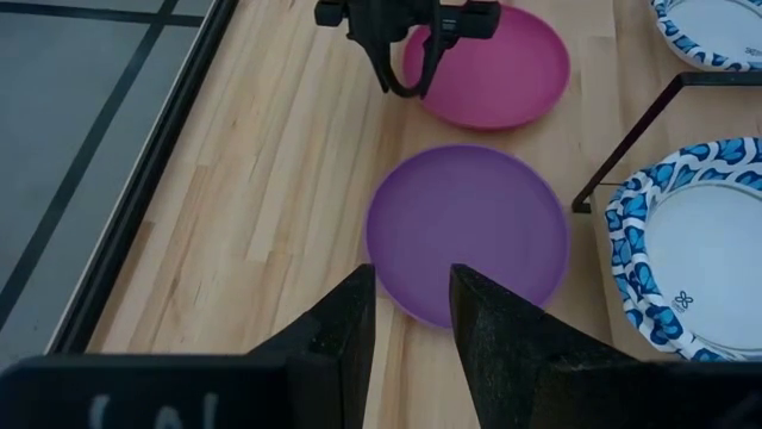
To put the blue-rimmed plate at 684,210 dead centre, is aiming the camera a bit more to the right the correct fix?
[a] no [b] yes
b
With x growing to the right, is centre_x minus the blue-rimmed plate at 684,210's x less than zero?
[a] no [b] yes
b
